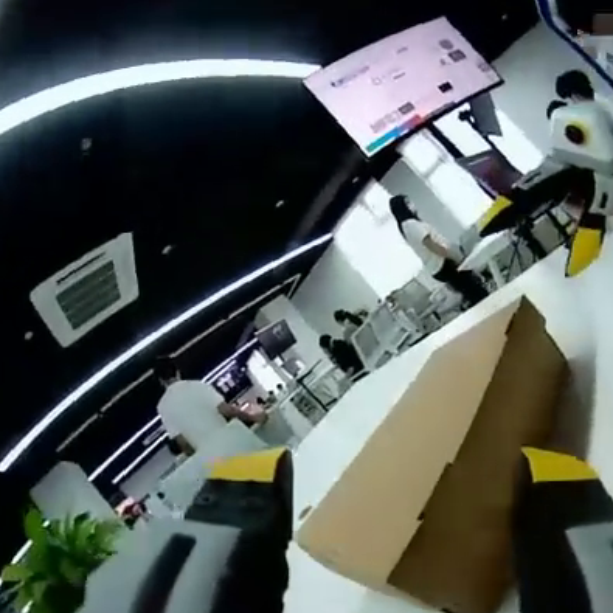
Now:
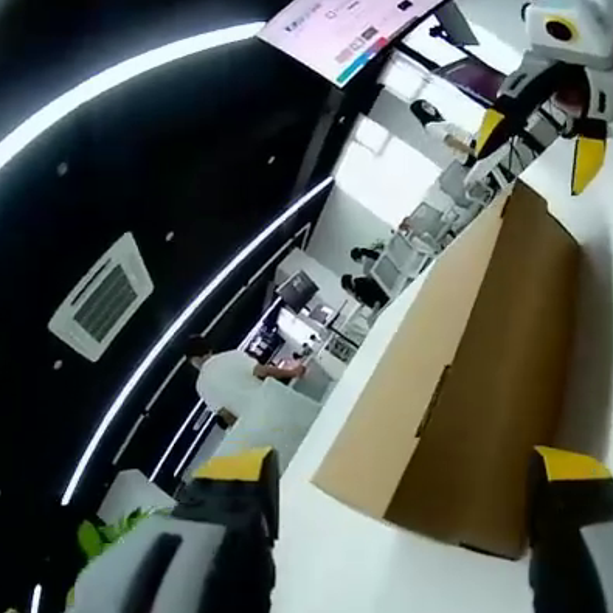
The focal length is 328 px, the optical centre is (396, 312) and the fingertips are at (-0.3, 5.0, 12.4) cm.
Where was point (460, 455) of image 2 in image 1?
[450, 532]
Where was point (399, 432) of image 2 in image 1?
[397, 509]
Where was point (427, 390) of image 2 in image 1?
[428, 480]
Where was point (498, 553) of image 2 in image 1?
out of view
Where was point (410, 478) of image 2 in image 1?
[407, 555]
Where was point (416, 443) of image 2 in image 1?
[418, 525]
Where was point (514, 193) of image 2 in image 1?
[519, 311]
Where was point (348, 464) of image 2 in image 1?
[336, 529]
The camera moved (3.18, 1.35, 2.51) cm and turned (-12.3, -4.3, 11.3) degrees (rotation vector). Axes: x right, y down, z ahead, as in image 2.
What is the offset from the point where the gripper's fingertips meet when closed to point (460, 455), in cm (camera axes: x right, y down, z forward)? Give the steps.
In image 1: (450, 532)
Lens distortion: too large to triangulate
Depth by eye ≈ 14.5 cm
Right of the camera ≈ 3.1 cm
Down from the camera ≈ 6.9 cm
From the fingertips = (right, down, depth) - fingertips = (3.1, 6.9, 14.5) - (-0.3, 5.0, 12.4) = (3.4, 1.9, 2.1) cm
Between the fingers? no
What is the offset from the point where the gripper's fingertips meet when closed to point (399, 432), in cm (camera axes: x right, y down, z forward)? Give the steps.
In image 1: (397, 509)
Lens distortion: too large to triangulate
Depth by eye ≈ 16.4 cm
Right of the camera ≈ 0.2 cm
Down from the camera ≈ 6.3 cm
From the fingertips = (right, down, depth) - fingertips = (0.2, 6.3, 16.4) - (-0.3, 5.0, 12.4) = (0.5, 1.3, 4.0) cm
Between the fingers? no
